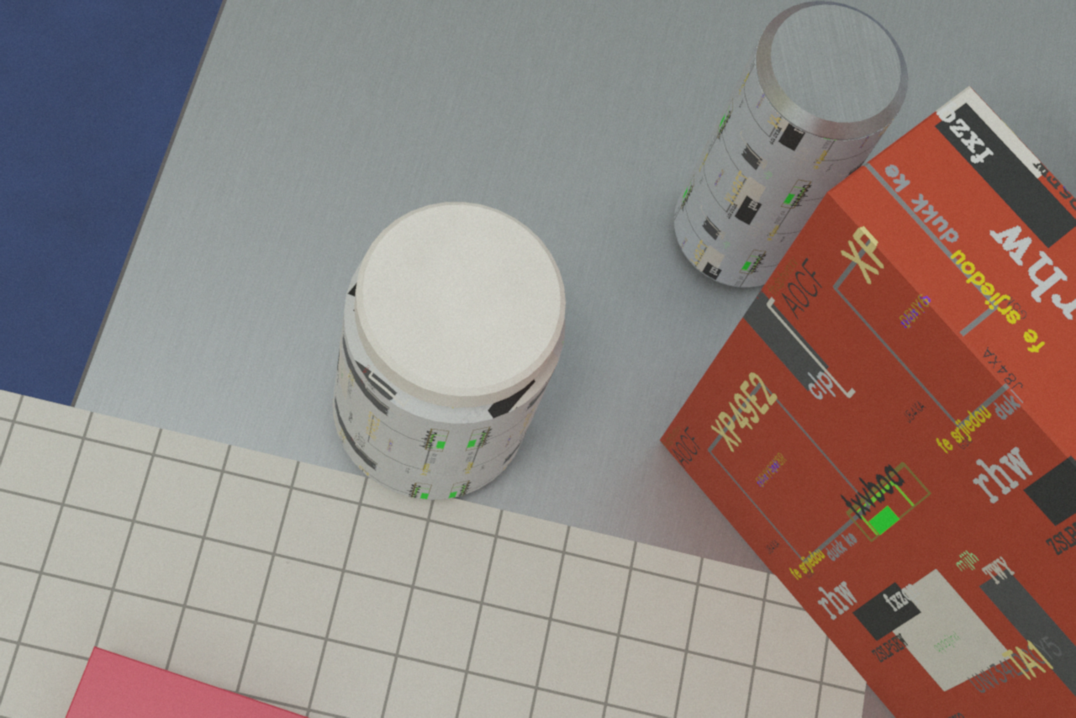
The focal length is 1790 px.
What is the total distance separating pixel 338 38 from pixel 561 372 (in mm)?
167

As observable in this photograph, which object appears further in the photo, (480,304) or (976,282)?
(480,304)

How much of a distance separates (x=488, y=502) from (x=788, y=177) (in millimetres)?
163

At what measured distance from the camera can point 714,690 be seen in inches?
25.66

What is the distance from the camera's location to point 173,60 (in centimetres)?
164.0

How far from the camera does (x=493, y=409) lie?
57.6 cm

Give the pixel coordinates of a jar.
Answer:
(446, 349)

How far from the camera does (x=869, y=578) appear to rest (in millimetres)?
606

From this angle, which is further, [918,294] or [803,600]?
[803,600]

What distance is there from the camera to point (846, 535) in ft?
1.97

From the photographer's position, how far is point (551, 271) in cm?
57.7

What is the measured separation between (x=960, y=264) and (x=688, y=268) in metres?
0.24

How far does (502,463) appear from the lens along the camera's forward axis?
647mm

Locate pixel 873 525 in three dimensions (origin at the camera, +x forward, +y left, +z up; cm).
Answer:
(58.1, -10.9, -5.4)

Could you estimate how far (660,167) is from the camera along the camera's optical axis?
0.73m

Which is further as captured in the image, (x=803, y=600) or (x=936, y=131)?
(x=803, y=600)

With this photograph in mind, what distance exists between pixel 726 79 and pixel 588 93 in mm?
60

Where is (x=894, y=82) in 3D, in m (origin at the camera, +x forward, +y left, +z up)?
(0.599, -0.120, 0.093)
